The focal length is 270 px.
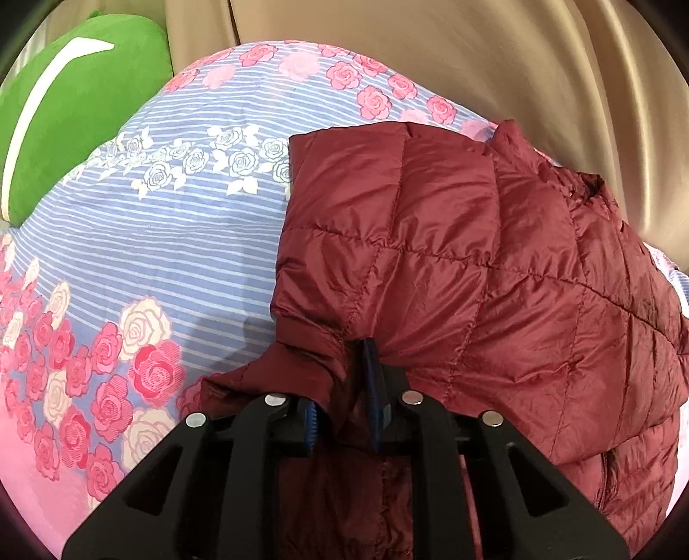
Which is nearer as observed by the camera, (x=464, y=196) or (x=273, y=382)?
(x=273, y=382)

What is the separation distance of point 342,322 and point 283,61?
21.7 centimetres

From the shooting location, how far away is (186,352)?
0.366 ft

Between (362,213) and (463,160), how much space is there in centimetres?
8.2

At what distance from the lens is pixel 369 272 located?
11.5 centimetres

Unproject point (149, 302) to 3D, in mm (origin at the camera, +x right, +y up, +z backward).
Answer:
(-107, -11, -117)

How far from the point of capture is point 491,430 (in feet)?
0.198

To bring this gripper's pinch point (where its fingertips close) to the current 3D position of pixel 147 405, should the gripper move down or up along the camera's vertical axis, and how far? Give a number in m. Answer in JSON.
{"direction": "down", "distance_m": 0.024}

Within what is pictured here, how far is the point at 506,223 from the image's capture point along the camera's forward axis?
129mm

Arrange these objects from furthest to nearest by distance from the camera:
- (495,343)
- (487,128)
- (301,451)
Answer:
(487,128) > (495,343) > (301,451)

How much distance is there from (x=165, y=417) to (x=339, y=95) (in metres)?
0.247

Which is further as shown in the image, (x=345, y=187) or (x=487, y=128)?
(x=487, y=128)

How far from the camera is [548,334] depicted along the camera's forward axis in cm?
11.7

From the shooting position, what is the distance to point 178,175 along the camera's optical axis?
150 mm

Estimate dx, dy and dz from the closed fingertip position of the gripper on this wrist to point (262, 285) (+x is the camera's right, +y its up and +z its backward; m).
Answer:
(-0.044, 0.033, -0.008)

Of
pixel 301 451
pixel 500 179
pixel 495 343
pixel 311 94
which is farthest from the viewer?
pixel 311 94

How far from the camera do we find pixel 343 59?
18.0cm

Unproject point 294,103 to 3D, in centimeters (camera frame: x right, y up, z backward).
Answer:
(-3.9, 13.9, -17.2)

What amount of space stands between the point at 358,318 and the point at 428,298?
32 millimetres

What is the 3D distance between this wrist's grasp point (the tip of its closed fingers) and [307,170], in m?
0.097

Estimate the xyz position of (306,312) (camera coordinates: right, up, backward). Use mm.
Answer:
(-16, -13, -111)

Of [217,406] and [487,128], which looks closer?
[217,406]

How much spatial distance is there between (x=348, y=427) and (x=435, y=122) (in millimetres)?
248

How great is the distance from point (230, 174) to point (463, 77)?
221 mm

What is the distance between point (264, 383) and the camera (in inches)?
3.47

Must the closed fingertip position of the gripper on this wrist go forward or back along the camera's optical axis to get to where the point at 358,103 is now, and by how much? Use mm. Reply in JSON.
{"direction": "forward", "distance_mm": 56}

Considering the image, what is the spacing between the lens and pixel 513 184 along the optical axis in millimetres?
140
